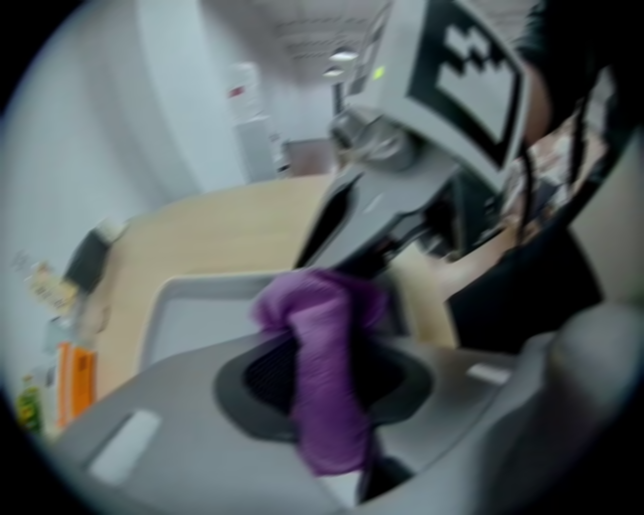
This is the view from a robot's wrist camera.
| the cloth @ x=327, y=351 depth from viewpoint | 3.0 in |
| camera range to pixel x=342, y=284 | 3.9 in |
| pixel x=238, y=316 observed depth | 5.0 in |
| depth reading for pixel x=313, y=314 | 3.3 in |
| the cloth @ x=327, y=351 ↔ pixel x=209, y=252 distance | 8.5 in |
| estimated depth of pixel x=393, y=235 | 2.9 in |
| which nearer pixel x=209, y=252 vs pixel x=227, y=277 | pixel x=227, y=277 |
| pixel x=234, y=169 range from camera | 38.2 in |
